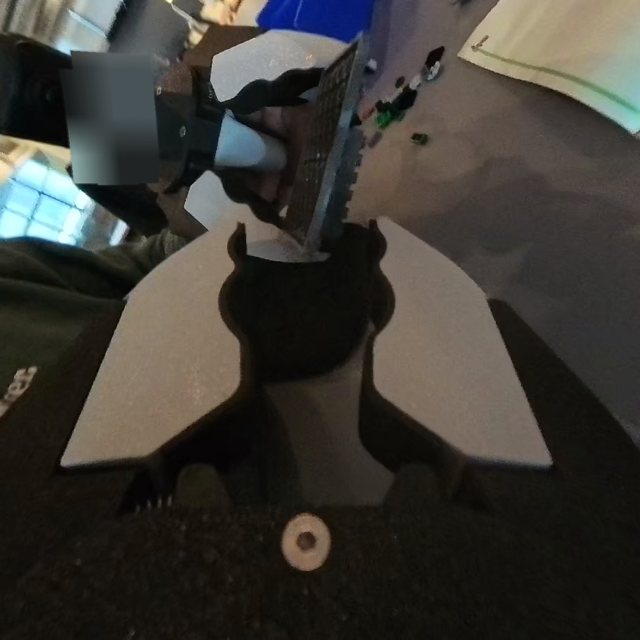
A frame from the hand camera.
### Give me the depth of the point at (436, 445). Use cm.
6.9 cm.

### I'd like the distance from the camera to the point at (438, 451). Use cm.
6.9 cm.

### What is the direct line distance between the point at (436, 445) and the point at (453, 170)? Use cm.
25.0 cm.

